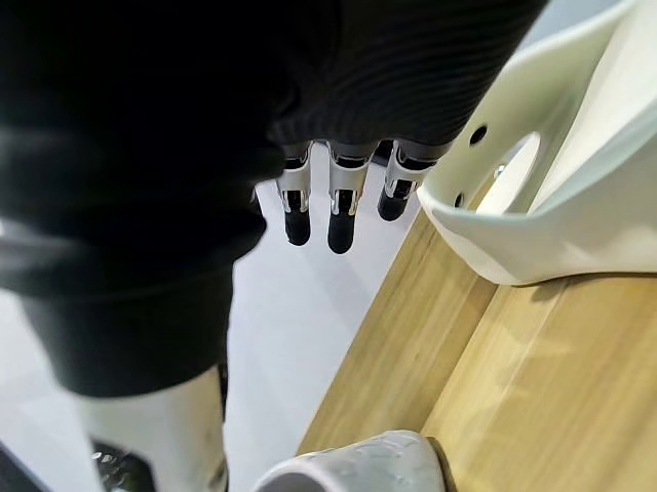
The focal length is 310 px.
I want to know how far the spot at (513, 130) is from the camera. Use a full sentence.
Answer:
As far as I can tell, the spot at (513, 130) is 153 millimetres from the camera.
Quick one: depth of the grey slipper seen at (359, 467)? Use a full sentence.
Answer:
The grey slipper seen at (359, 467) is at a depth of 149 millimetres.
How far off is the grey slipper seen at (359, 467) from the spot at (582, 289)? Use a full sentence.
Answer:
The estimated distance from the grey slipper seen at (359, 467) to the spot at (582, 289) is 123 millimetres.
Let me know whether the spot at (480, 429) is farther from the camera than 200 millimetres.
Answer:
Nope
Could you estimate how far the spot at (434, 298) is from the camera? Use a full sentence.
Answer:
Looking through the camera, the spot at (434, 298) is about 230 millimetres away.
